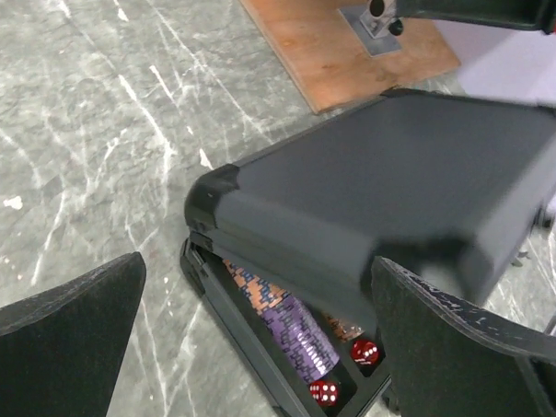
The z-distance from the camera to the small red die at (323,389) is thirteen inches.
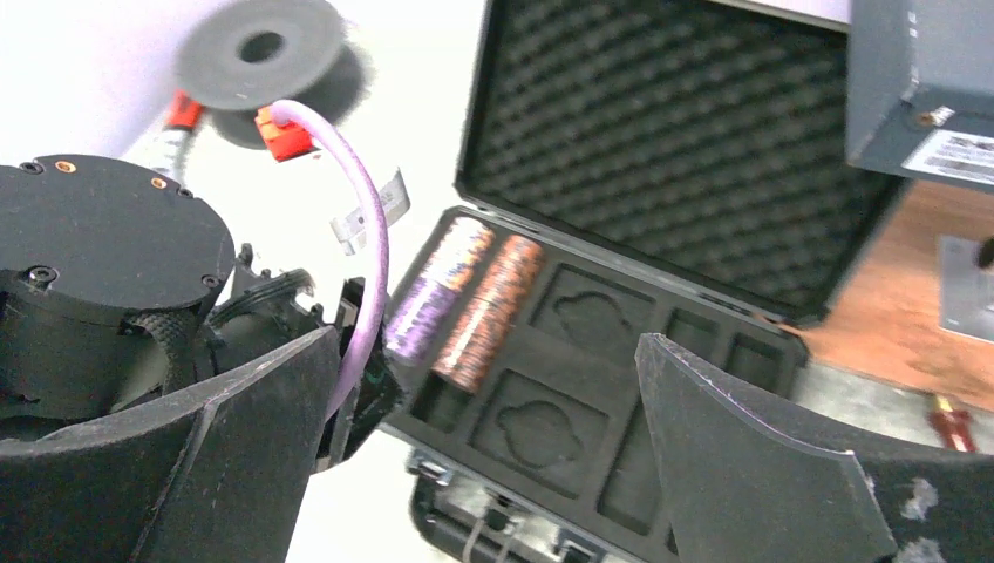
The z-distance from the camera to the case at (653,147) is sixteen inches.
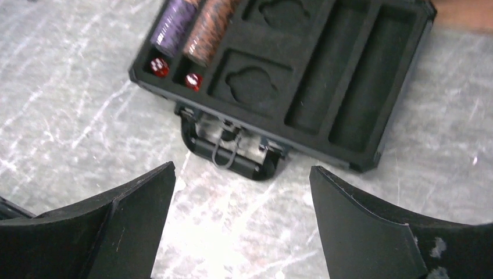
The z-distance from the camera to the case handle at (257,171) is twelve inches.
